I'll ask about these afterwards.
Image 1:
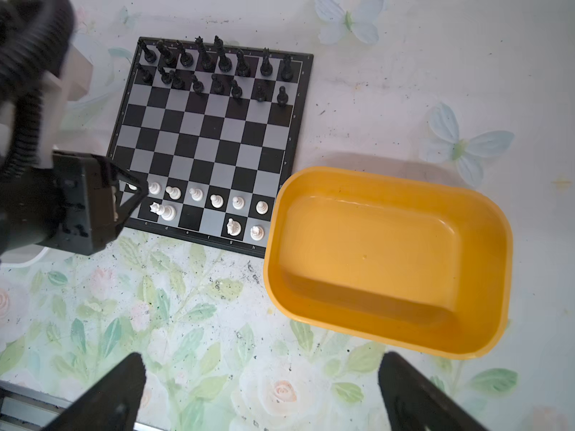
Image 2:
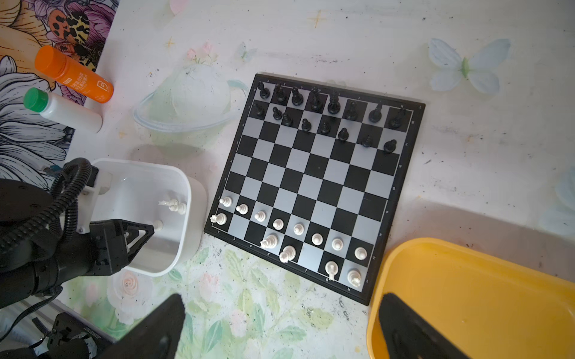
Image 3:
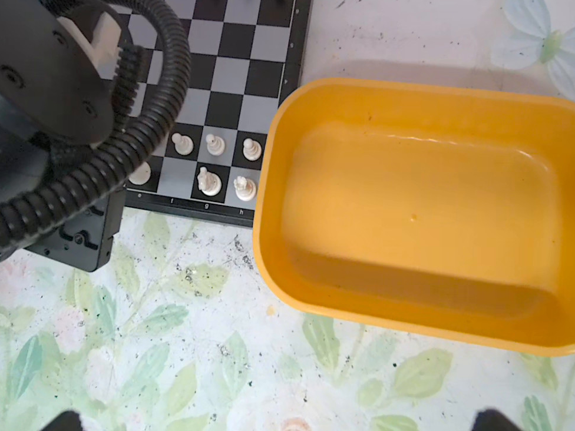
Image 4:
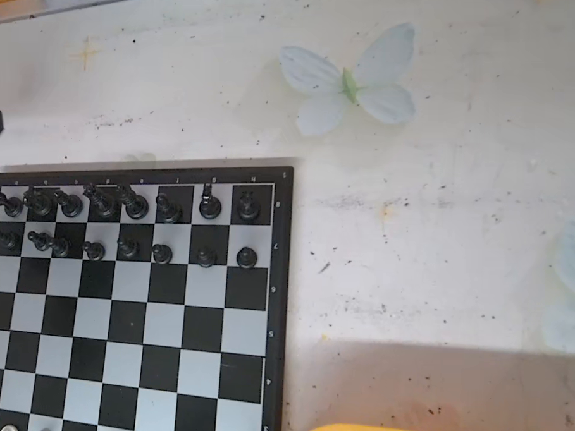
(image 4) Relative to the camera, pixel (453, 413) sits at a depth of thirty-three centimetres.
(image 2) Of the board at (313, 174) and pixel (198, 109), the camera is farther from pixel (198, 109).
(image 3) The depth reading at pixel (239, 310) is thirty-five centimetres.
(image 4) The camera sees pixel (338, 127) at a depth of forty centimetres.
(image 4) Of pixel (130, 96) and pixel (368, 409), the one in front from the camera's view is pixel (368, 409).
